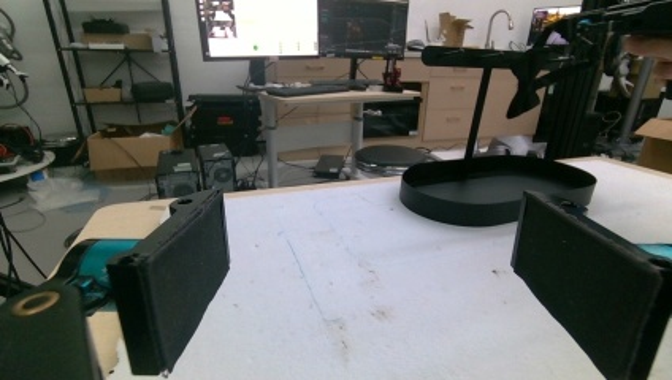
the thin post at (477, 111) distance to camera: 0.52 metres
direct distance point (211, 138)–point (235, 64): 0.70 metres
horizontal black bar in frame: yes
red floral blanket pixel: red floral blanket not visible
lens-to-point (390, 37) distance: 1.97 metres
